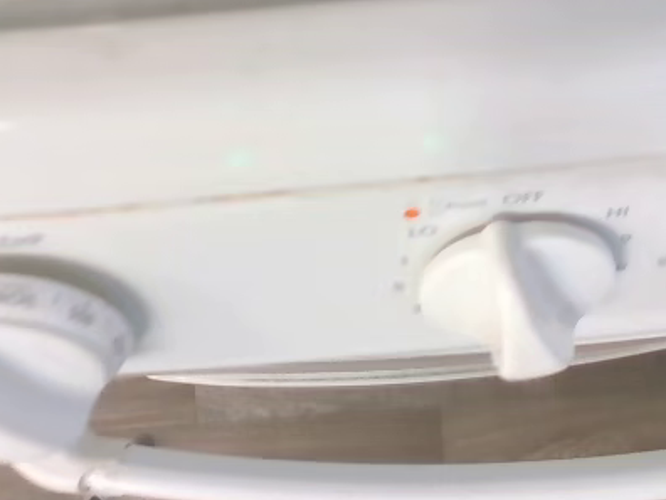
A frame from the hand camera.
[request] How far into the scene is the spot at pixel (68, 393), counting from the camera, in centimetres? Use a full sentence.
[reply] In camera coordinates, the spot at pixel (68, 393) has a depth of 25.7 centimetres.
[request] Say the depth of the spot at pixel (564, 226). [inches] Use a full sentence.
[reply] Measured from the camera, the spot at pixel (564, 226) is 9.6 inches away.
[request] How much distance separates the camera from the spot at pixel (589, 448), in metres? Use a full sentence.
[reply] The distance between the lens and the spot at pixel (589, 448) is 1.136 metres.
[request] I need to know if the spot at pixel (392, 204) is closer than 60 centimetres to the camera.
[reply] Yep
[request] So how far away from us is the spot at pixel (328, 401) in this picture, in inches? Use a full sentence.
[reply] The z-distance from the camera to the spot at pixel (328, 401) is 45.0 inches.
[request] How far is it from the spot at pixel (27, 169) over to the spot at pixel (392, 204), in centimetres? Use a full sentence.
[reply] The distance of the spot at pixel (27, 169) from the spot at pixel (392, 204) is about 8.2 centimetres.
